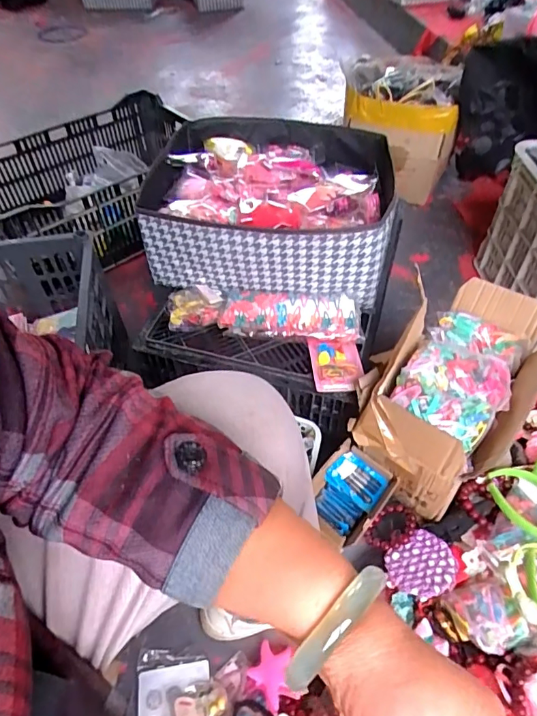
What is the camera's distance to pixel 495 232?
108.5 centimetres

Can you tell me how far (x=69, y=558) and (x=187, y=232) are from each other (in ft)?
1.706

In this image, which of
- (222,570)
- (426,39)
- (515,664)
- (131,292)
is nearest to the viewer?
(222,570)

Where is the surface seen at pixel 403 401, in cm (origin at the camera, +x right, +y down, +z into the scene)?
(18.1, 5.8, 62.7)

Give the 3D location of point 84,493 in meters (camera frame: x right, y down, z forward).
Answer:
(-0.104, 0.076, 0.263)

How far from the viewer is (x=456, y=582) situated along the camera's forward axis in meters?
0.654

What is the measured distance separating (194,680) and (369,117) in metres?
1.289

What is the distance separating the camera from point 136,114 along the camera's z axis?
1442 mm

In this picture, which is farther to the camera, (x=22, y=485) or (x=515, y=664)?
(x=515, y=664)

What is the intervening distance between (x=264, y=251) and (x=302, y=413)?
0.915ft

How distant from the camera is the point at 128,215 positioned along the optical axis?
1194 millimetres

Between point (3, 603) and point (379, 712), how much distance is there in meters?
0.182

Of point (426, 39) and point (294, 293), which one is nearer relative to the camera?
point (294, 293)

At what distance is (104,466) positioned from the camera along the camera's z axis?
0.872 feet

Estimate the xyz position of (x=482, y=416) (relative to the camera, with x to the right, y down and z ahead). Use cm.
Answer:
(28.7, 7.8, 62.2)

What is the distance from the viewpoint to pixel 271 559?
0.809ft

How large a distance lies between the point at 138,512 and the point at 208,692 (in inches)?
19.59

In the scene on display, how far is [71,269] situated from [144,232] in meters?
0.249

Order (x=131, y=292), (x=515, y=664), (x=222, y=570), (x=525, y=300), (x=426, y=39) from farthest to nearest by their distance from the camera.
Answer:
(x=426, y=39), (x=131, y=292), (x=525, y=300), (x=515, y=664), (x=222, y=570)

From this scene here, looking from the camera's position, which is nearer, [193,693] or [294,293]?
[193,693]

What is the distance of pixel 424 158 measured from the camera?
1.279 meters

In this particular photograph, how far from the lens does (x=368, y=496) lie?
69.9cm

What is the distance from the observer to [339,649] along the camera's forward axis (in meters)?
0.226
